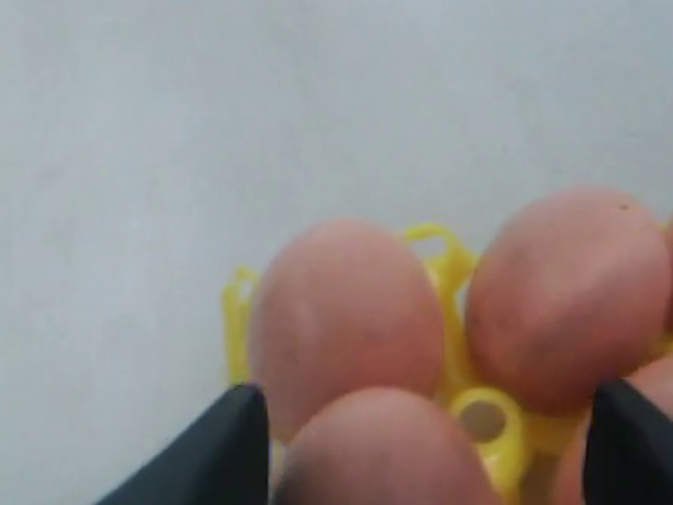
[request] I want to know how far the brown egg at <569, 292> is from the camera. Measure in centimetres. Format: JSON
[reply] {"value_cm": 15.9}
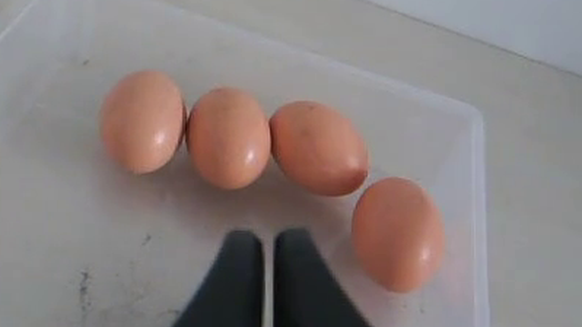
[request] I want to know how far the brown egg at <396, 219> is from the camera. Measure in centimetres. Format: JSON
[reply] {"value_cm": 33.3}
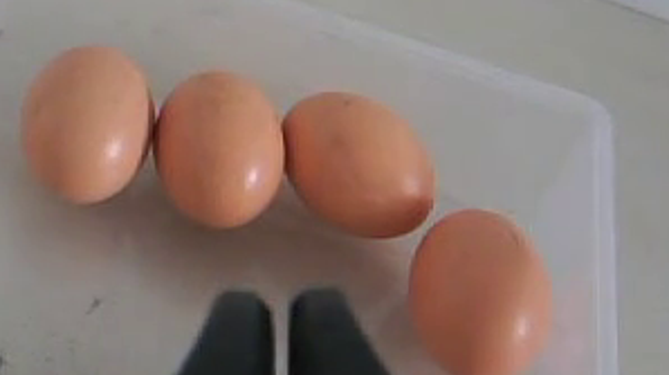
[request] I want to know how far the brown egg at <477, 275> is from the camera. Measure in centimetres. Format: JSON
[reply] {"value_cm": 33.3}
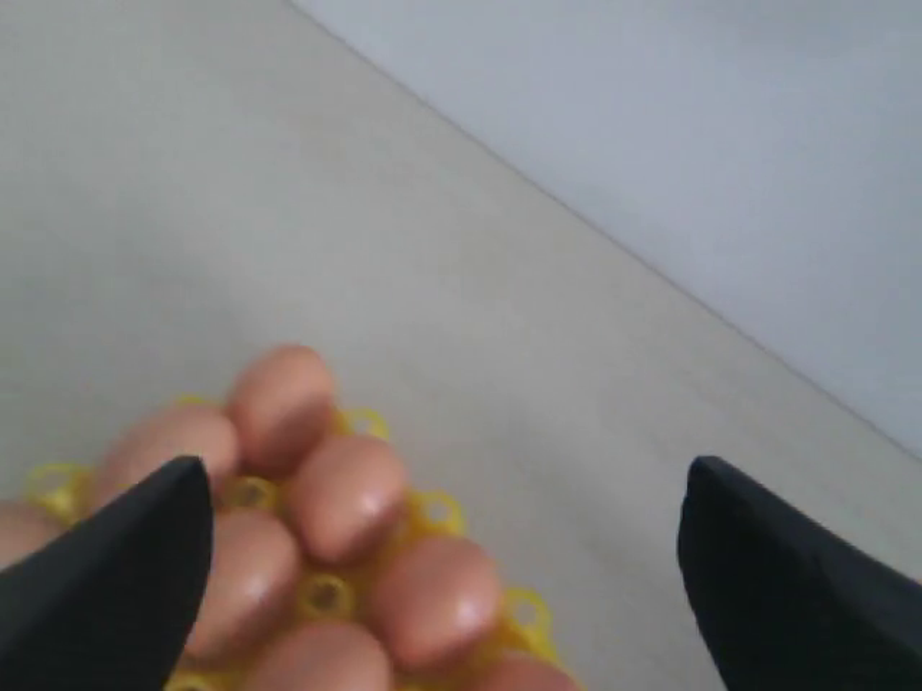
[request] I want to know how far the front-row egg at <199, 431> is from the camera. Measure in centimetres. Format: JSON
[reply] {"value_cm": 24.4}
